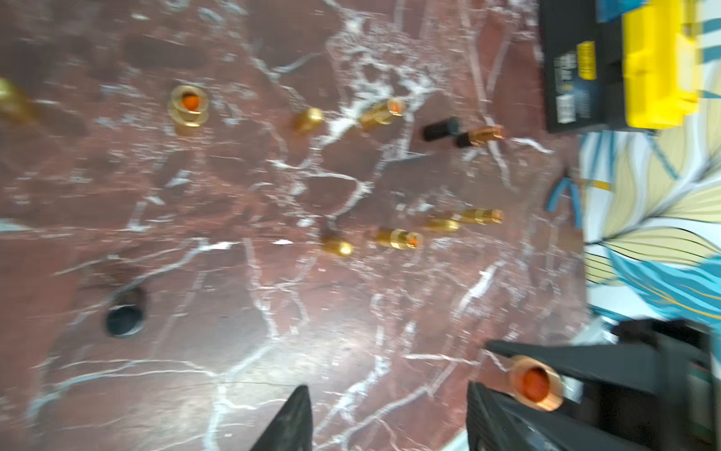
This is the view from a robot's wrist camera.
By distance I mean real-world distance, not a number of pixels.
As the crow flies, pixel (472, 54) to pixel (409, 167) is 8 inches.
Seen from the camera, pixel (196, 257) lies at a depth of 10 inches.
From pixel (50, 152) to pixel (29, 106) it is 1 inch.
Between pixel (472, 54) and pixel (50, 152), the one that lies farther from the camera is pixel (472, 54).
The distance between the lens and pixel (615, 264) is 25 inches.
